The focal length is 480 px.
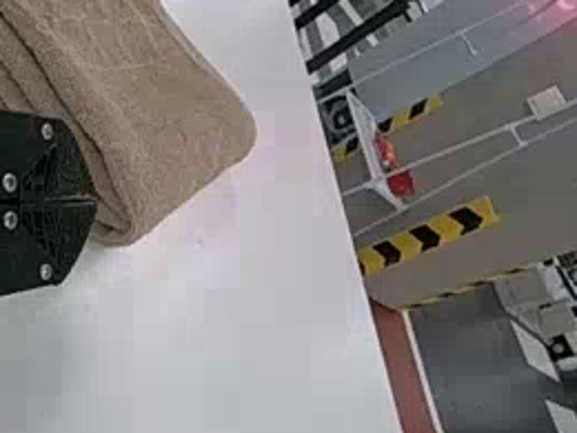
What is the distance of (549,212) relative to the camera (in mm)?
2098

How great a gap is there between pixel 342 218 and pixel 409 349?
2571 millimetres

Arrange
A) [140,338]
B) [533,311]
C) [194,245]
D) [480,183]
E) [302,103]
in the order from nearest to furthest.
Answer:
[140,338] → [194,245] → [302,103] → [480,183] → [533,311]

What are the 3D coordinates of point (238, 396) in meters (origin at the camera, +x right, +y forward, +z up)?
(-0.029, 0.279, -0.103)

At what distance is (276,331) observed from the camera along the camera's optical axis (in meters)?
0.34

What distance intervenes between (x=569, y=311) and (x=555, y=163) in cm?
654.7

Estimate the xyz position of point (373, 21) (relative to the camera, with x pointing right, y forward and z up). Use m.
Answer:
(0.373, 2.112, 0.859)

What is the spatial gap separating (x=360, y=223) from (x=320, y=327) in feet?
6.47

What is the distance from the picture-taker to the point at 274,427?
0.30 metres

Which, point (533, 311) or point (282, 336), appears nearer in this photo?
point (282, 336)

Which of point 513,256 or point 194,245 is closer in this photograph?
point 194,245

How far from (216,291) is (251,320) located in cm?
3.5

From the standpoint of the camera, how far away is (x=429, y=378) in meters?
3.00

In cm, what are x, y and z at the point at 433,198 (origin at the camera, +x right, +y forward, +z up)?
(64.2, 218.7, 8.0)

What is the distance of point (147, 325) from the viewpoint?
244 mm

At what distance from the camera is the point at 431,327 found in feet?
11.41

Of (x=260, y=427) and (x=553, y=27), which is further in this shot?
(x=553, y=27)

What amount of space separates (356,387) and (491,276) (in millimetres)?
2477

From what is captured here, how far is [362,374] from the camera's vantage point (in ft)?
1.40

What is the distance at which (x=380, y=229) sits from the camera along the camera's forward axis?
229.3 centimetres

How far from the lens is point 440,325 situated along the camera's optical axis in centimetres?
365.8

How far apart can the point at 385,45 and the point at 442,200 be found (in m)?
1.03

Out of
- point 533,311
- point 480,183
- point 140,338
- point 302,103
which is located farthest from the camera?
point 533,311
